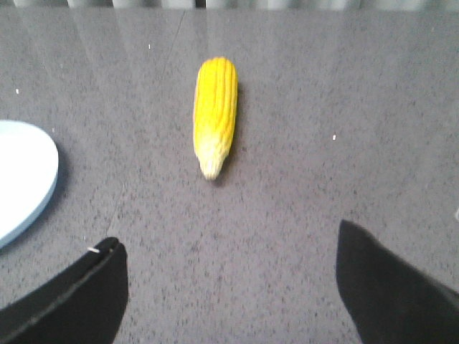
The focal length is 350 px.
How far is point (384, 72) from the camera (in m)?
0.499
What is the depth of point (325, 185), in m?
0.362
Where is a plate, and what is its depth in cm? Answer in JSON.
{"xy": [29, 158], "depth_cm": 39.1}
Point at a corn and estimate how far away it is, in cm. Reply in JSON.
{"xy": [216, 94], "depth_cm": 39.7}
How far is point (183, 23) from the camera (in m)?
0.613
